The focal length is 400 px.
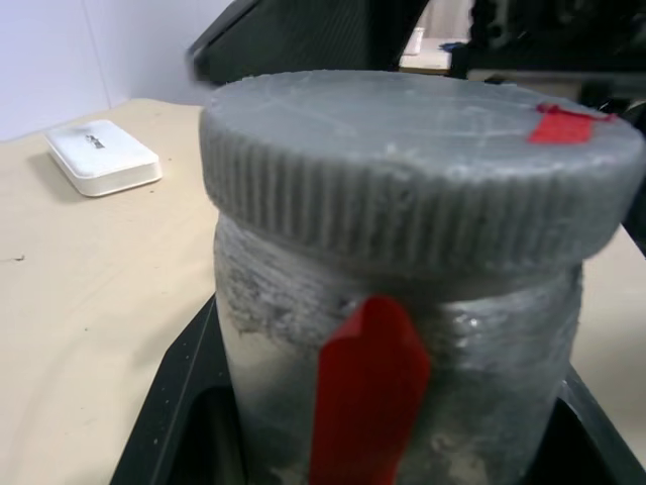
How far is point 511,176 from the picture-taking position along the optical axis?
0.162 feet

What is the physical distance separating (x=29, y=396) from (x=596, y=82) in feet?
0.87

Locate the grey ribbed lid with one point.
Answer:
(423, 151)

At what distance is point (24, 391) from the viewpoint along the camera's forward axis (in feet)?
0.66

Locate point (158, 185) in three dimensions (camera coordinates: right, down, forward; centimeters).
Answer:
(-17.1, -6.0, 41.5)

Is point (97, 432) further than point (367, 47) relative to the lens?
Yes

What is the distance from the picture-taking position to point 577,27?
100mm

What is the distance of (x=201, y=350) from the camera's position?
66 millimetres

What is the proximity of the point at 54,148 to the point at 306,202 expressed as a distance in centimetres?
48.0

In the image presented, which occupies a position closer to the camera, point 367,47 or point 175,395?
point 175,395

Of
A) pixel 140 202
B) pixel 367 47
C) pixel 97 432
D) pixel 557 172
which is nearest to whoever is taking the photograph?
pixel 557 172

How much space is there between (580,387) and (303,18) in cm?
8.3

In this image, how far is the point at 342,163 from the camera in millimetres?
52

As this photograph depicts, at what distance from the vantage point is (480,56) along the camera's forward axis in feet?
0.38

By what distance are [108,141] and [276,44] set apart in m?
0.43

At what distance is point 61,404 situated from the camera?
0.640ft

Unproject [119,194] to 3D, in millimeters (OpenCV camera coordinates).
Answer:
(-202, -48, 394)

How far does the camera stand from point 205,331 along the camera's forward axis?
0.226 ft
